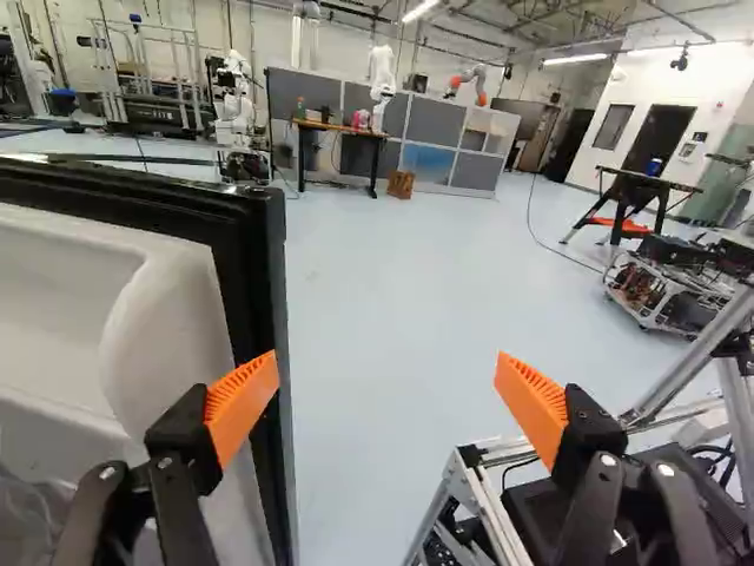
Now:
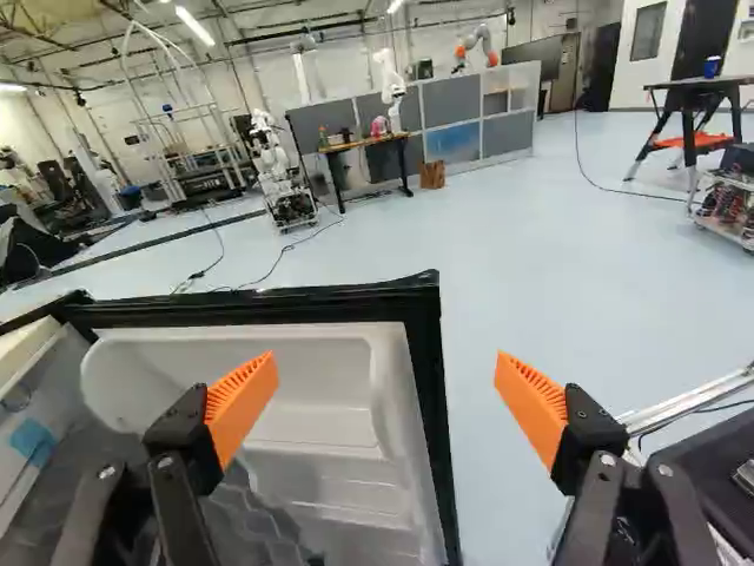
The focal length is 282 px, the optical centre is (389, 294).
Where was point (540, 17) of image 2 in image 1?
[532, 81]
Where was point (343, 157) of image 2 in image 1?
[316, 136]
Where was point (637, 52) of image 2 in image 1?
[600, 141]
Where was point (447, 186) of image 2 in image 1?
[411, 200]
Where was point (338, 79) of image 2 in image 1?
[335, 62]
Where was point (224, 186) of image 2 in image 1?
[176, 123]
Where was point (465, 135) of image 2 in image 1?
[440, 159]
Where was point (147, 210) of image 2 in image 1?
[77, 121]
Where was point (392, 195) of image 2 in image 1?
[357, 191]
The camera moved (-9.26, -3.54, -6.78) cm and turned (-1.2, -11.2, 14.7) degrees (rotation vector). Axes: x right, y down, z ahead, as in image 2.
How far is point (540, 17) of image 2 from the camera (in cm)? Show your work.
In image 1: (532, 81)
Lens distortion: too large to triangulate
Estimated depth ≈ 609.5 cm
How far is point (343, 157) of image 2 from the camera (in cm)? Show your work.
In image 1: (316, 136)
Lens distortion: small
Without the rotation = (316, 136) rotated by (1.2, 11.2, -14.7) degrees = (335, 151)
Disparity in x = 335 - 343 = -8 px, too small to triangulate
Estimated depth ≈ 376.4 cm
